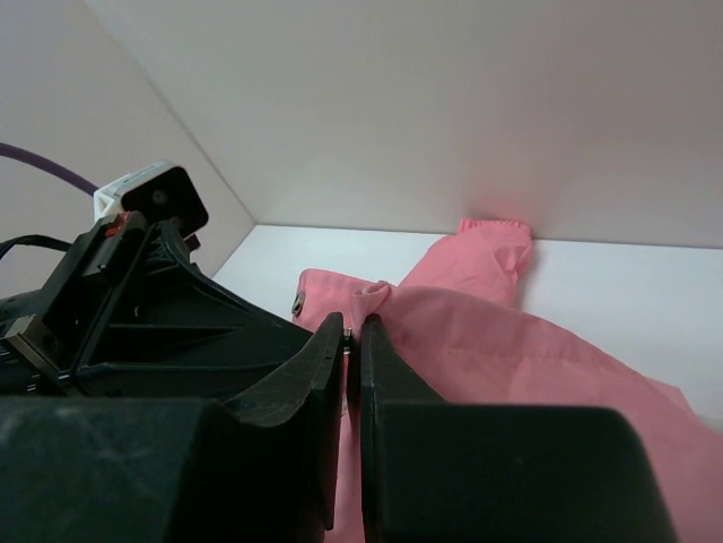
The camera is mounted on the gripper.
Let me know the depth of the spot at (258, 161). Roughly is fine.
0.76m.
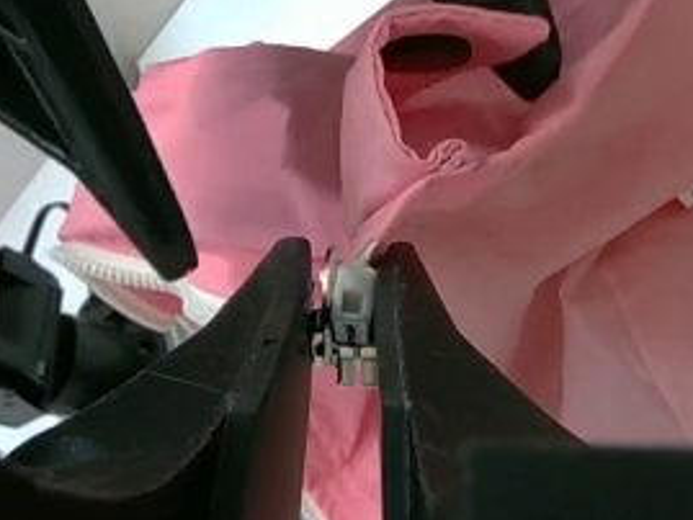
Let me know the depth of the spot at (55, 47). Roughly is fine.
0.14m.
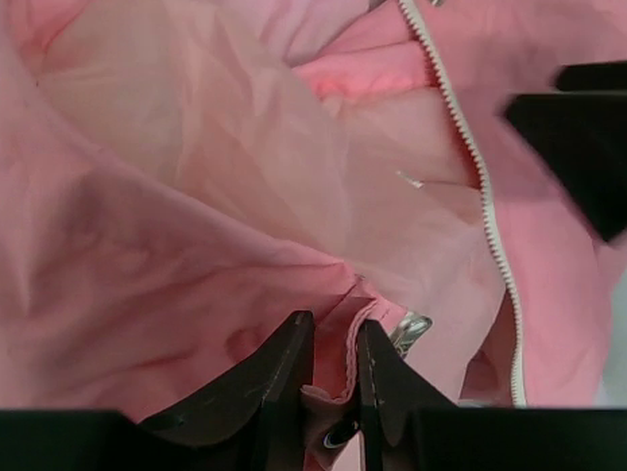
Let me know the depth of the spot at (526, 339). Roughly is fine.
0.32m.
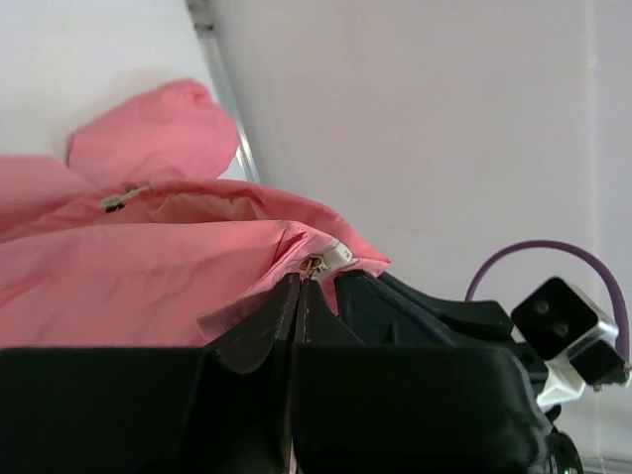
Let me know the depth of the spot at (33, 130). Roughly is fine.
0.40m.
